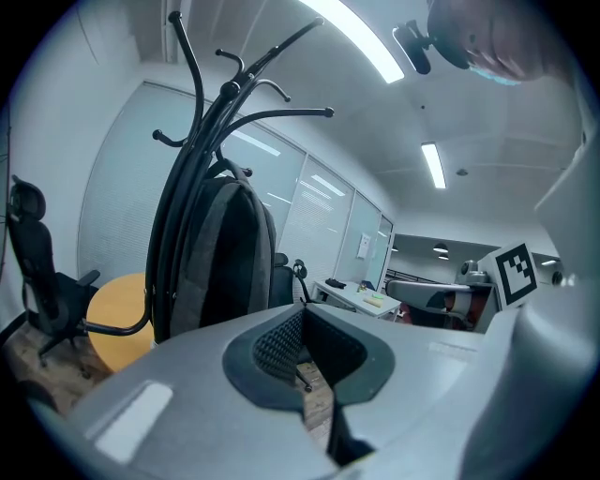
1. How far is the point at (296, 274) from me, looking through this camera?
1.48 m
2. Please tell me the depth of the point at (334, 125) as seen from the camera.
1.86 m
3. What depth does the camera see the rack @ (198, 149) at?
0.17 m
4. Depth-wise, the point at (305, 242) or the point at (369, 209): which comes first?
the point at (305, 242)
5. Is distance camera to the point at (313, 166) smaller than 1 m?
nope
